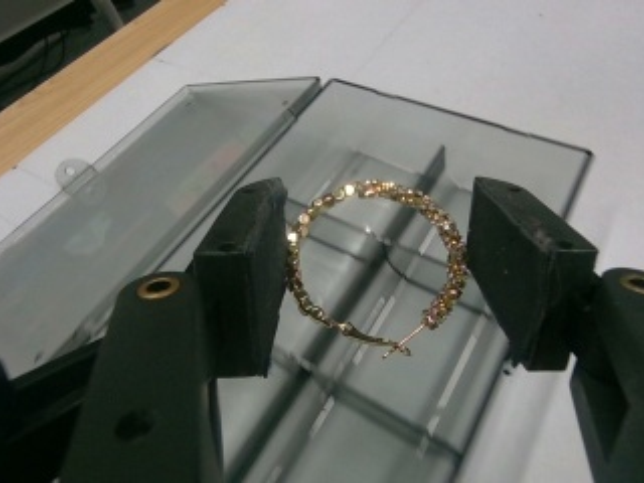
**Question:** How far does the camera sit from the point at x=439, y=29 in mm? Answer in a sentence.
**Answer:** It's about 300 mm away.

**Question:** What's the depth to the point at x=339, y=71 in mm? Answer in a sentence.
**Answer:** Its depth is about 289 mm.

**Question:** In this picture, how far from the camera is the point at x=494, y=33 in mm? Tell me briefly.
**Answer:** Around 289 mm.

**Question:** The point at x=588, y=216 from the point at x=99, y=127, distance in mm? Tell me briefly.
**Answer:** About 292 mm, straight-line.

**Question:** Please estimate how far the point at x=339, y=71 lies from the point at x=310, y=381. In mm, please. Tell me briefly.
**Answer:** 204 mm or so.

